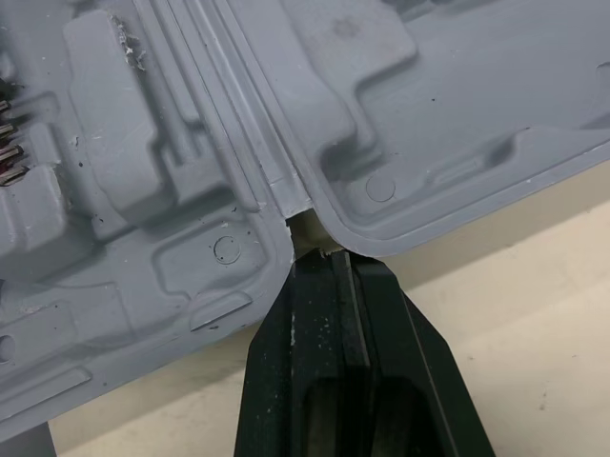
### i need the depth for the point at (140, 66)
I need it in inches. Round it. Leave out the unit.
4

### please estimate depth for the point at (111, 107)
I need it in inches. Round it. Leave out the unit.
4

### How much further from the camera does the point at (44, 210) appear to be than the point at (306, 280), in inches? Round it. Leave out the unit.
1

